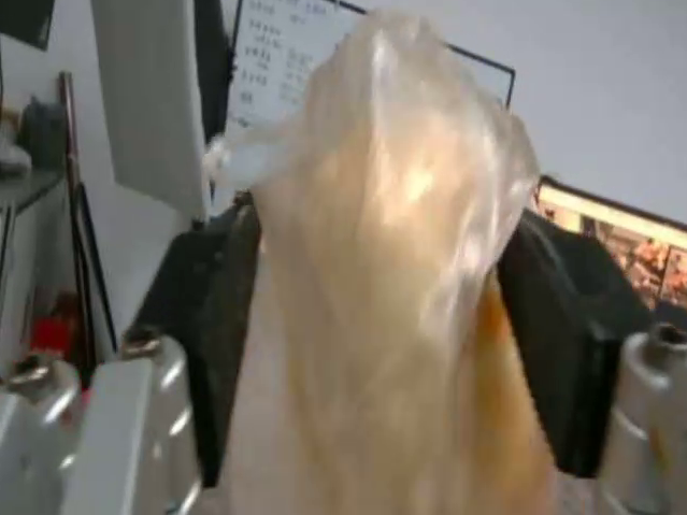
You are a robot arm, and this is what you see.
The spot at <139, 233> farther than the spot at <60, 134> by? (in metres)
0.45 m
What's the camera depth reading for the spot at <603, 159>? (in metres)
3.40 m
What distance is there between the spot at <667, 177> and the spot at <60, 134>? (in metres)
3.69 m
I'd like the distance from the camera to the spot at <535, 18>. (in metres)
3.09 m
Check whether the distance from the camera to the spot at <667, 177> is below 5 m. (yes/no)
Yes
